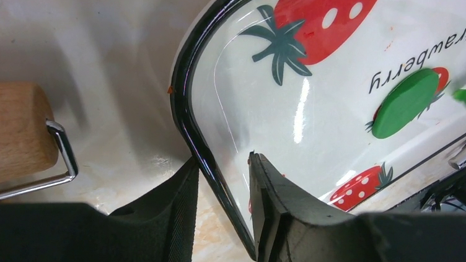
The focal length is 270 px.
> what depth is the wooden roller at <8, 147> at
No need to be exact. Use a full sentence.
In this image, the depth of the wooden roller at <8, 147> is roughly 7 cm.
> Left or right: which way must the jaws travel to line up with the wooden roller at <8, 147>? Use a full sentence.
Horizontally, the wooden roller at <8, 147> is offset from the gripper to the left.
